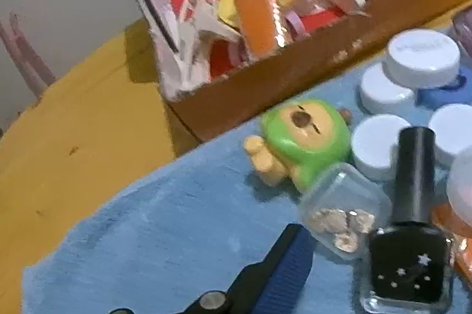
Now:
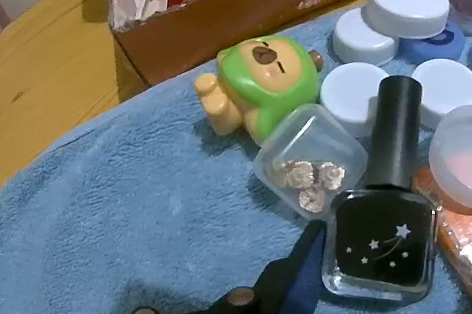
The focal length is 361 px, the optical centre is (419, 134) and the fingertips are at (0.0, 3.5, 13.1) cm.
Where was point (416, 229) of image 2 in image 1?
[435, 257]
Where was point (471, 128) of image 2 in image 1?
out of view
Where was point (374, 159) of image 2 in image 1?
[397, 202]
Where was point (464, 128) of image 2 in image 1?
out of view
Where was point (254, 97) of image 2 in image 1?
[296, 155]
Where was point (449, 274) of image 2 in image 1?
[466, 293]
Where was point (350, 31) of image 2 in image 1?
[374, 86]
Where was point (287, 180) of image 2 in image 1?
[324, 225]
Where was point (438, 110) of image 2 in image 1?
[452, 151]
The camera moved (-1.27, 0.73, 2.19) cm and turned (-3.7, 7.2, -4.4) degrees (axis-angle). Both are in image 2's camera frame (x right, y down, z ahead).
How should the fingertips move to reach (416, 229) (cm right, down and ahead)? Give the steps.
In image 1: (435, 257)
Lens distortion: small
With the camera's turn undone = (435, 257) rotated by (3.7, -7.2, 4.4) degrees = (381, 231)
Shift in x = 381 - 416 = -35 px
Pixels from centre = 381 - 419 = -38 px
Depth = (focal length * move right - pixels from centre * move ahead) / shift = (361 * (-1.27) - (-38) * 2.19) / (-35) = (-458.47 - (-83.22)) / (-35) = -375.25 / (-35) = 10.7 cm
Right of the camera = (x - centre x) * depth / focal length = (416 - 419) * 10.7 / 361 = -0.1 cm
Down from the camera = (y - centre y) * depth / focal length = (229 - 134) * 10.7 / 361 = 2.8 cm
From the fingertips = (right, down, depth) - fingertips = (-0.1, 2.8, 10.7) - (0.0, 3.5, 13.1) = (-0.1, -0.7, -2.4) cm
If I closed now, would that point be between the fingertips? maybe
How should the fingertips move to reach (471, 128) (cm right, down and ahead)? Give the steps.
In image 1: out of view, so can't triangulate
Estimated depth: about 13.6 cm
Right of the camera = (x - centre x) * depth / focal length = (471 - 419) * 13.6 / 361 = 2.0 cm
Down from the camera = (y - centre y) * depth / focal length = (128 - 134) * 13.6 / 361 = -0.2 cm
From the fingertips = (right, down, depth) - fingertips = (2.0, -0.2, 13.6) - (0.0, 3.5, 13.1) = (2.0, -3.7, 0.5) cm
If I closed now, would that point be between the fingertips? no
